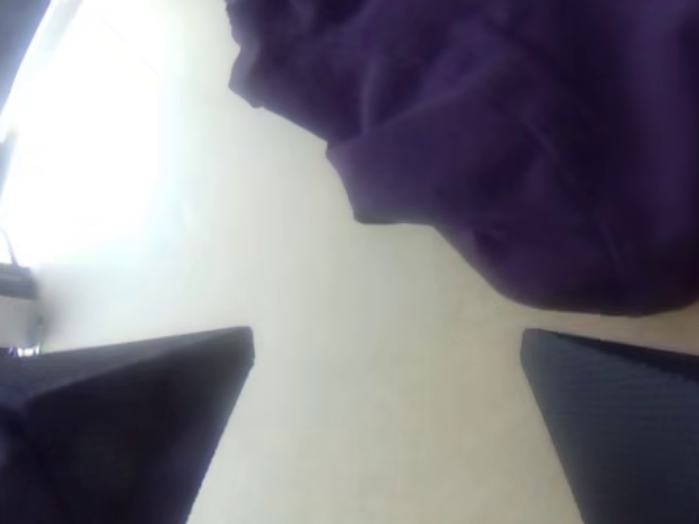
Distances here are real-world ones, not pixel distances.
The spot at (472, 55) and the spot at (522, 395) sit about 108 millimeters from each other.
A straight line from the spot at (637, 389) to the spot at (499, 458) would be 89 millimeters long.
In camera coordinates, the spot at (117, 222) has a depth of 279 millimeters.
